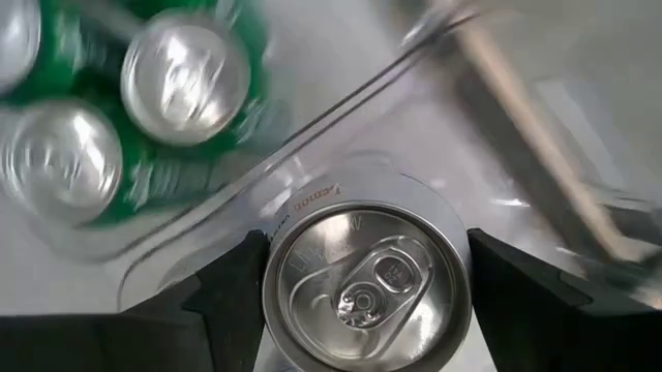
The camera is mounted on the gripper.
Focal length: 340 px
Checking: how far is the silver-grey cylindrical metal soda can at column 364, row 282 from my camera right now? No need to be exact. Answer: The silver-grey cylindrical metal soda can at column 364, row 282 sits about 0.10 metres away.
